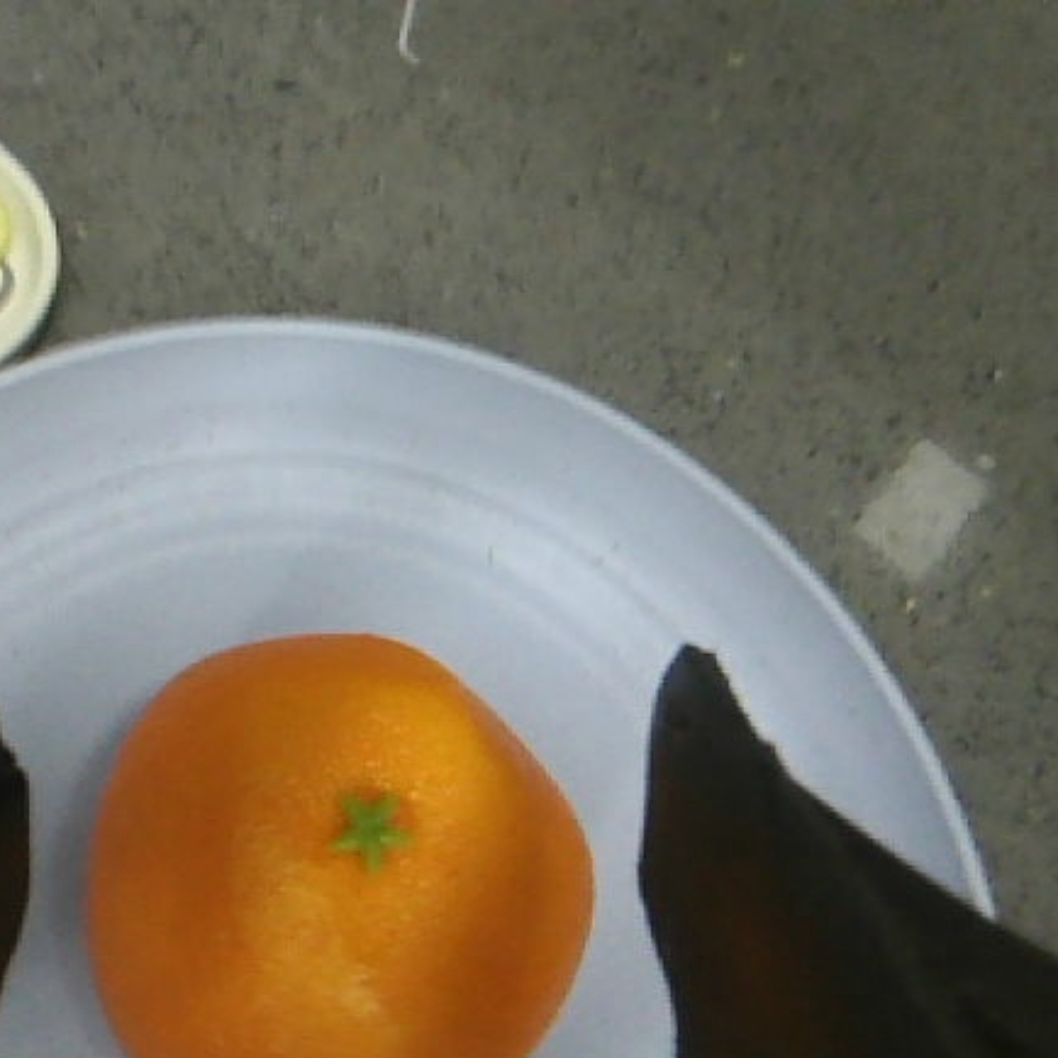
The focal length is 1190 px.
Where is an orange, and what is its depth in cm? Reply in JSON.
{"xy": [340, 893], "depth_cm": 15.5}
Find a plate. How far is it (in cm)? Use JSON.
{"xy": [315, 464], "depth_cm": 23.4}
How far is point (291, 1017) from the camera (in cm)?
15.5
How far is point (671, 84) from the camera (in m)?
0.314
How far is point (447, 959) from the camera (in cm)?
15.8
